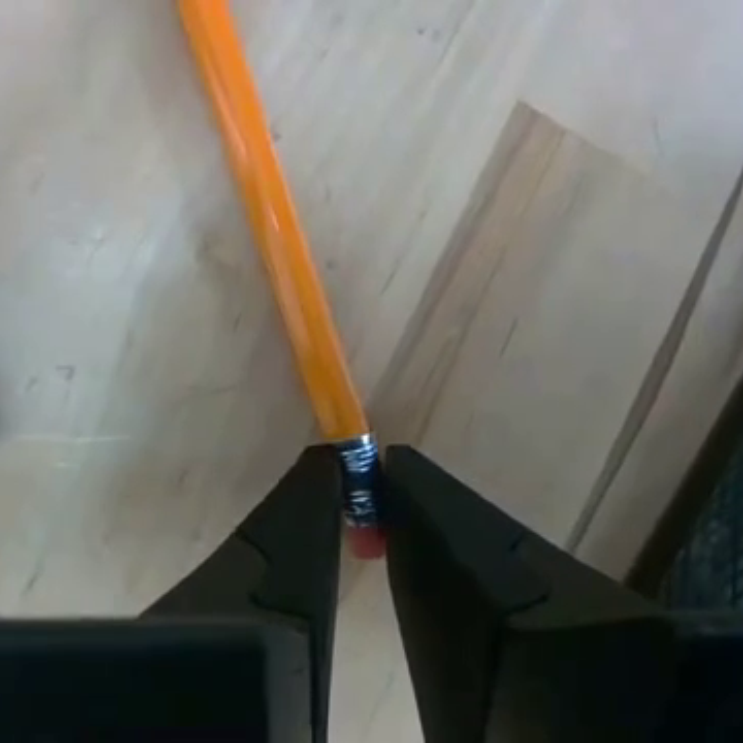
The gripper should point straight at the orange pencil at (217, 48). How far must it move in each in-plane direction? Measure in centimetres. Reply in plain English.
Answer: Relative to where the gripper currently aims, the orange pencil at (217, 48) lies 2.1 cm left and 6.4 cm up.
